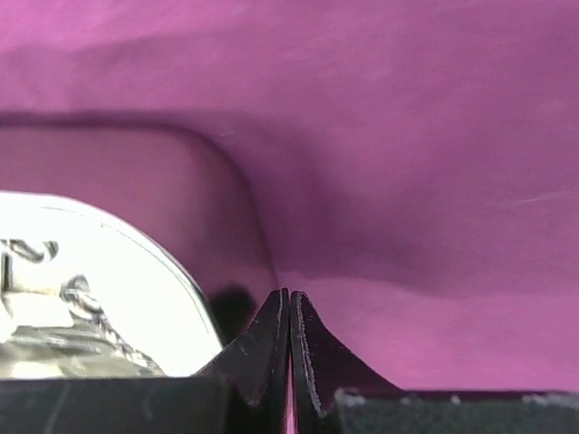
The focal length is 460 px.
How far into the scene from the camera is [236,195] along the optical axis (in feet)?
0.427

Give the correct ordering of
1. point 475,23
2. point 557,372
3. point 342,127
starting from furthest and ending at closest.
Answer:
1. point 557,372
2. point 342,127
3. point 475,23

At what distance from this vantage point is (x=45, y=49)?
127mm

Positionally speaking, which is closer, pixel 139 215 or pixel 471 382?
pixel 139 215

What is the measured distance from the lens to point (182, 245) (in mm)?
110

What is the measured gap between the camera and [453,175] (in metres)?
0.109

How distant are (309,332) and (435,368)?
0.269ft

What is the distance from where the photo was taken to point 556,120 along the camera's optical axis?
0.093 m

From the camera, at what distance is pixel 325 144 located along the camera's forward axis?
11.6 cm

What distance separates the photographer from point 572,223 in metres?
0.107

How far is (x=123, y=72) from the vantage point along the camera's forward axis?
0.123 meters

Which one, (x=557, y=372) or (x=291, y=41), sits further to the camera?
(x=557, y=372)

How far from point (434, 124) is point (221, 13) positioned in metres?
0.053

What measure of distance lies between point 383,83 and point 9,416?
0.091m

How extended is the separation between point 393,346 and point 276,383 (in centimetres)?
9.8

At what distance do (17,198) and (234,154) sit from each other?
56 mm

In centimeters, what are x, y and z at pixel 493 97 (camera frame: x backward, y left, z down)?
(-9.5, -4.2, -2.5)

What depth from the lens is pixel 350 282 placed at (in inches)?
5.79

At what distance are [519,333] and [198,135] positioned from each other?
112mm

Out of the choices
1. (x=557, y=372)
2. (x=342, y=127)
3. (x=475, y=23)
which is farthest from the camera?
(x=557, y=372)

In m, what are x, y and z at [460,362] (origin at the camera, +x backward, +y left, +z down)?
(-0.155, -0.059, 0.051)

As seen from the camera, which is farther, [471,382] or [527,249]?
[471,382]

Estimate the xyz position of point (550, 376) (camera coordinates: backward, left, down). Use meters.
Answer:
(-0.144, -0.085, 0.052)
